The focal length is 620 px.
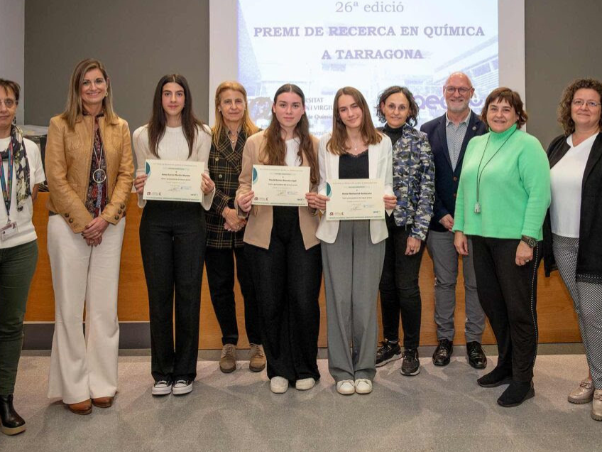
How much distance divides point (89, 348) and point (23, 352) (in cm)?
113

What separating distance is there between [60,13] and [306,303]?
537 cm

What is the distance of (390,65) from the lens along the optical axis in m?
6.46

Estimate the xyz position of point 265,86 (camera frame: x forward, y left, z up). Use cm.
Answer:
(657, 37, 148)

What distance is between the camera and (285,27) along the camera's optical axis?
6.53 metres

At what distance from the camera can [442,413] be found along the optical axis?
2820 millimetres

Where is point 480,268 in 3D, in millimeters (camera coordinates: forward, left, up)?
(2973, -882, -207)

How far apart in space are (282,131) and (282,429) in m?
1.42

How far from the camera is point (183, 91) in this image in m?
3.03

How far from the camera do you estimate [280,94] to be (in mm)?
3010

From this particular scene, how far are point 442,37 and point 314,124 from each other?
165 centimetres

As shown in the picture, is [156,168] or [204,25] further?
[204,25]

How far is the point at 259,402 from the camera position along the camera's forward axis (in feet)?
9.89

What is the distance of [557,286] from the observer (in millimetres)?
3830

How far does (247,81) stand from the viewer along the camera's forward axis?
6601 millimetres

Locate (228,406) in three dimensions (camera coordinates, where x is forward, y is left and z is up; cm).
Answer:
(298, 34, -86)

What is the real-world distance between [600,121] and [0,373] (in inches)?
115

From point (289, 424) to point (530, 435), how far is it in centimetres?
104

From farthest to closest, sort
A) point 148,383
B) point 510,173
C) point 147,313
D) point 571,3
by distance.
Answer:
point 571,3
point 147,313
point 148,383
point 510,173

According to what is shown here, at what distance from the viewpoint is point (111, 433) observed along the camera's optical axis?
272 centimetres

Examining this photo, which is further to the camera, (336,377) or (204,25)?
(204,25)

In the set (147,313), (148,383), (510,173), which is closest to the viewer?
(510,173)

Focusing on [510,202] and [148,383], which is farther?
[148,383]
